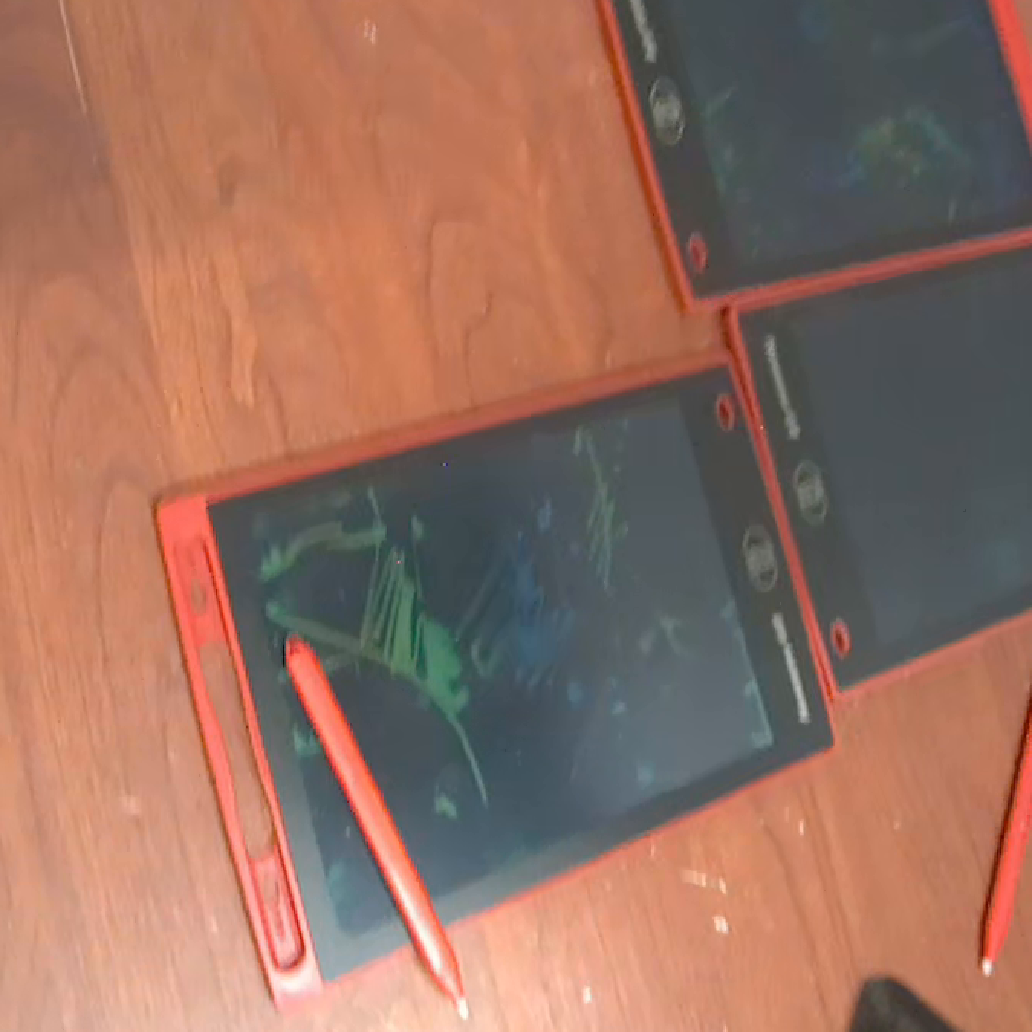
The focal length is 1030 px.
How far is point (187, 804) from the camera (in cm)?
30.0
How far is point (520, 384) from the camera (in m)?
0.35
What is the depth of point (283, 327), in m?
0.33
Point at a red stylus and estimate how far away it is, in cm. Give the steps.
Position in the image: (297, 650)
Edge pixels: (290, 638), (464, 1014)
Apparent size = √((464 − 290)² + (1014 − 638)²) = 414 px
True size ≈ 12.2 cm
Distance = focal length × true size / apparent size = 1030 × 12.2 / 414 = 30.4 cm
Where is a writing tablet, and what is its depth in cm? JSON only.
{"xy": [531, 580], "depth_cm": 34.3}
